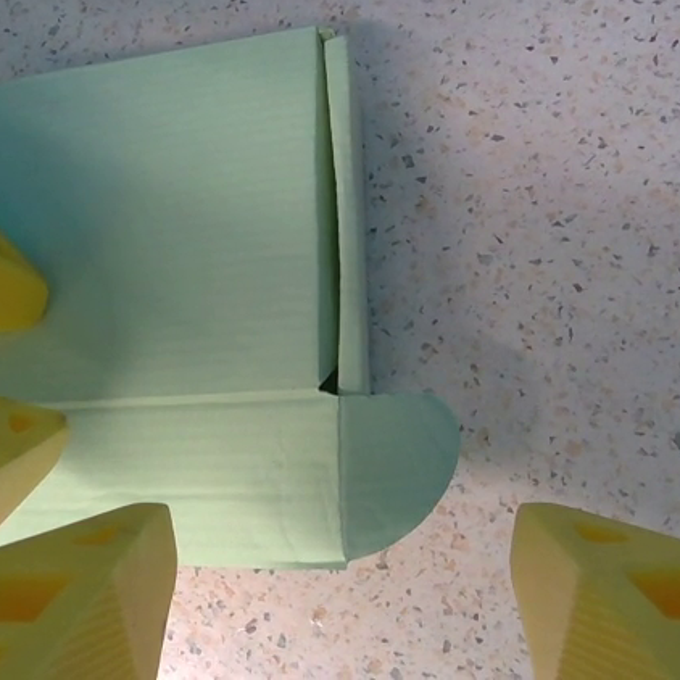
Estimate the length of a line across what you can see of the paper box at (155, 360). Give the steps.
Actual span ≈ 14.2 cm
Endpoints: (103, 64), (192, 564)
Apparent span = √((192 - 103)² + (564 - 64)²) = 508 px
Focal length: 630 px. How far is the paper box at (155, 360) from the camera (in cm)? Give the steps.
Depth = focal length · actual span / apparent span = 630 · 14.2 / 508 = 17.6 cm
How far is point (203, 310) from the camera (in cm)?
15.8
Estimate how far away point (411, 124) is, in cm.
20.4
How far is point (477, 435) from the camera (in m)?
0.179
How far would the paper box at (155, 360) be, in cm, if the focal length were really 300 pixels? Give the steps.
Depth = focal length · actual span / apparent span = 300 · 14.2 / 508 = 8.4 cm
